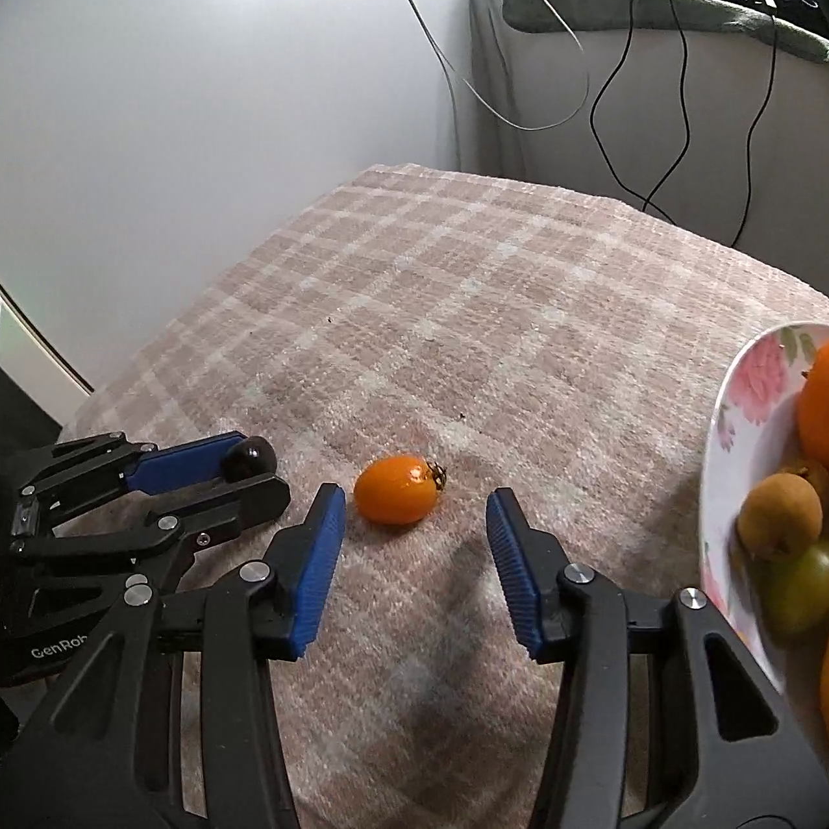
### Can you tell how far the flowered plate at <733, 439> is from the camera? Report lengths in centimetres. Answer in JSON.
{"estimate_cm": 9.4}

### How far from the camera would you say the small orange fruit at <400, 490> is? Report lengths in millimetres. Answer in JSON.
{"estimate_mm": 128}

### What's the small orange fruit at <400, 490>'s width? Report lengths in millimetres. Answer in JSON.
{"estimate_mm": 28}

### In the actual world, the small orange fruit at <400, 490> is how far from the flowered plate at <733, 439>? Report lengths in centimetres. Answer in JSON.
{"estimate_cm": 11.1}

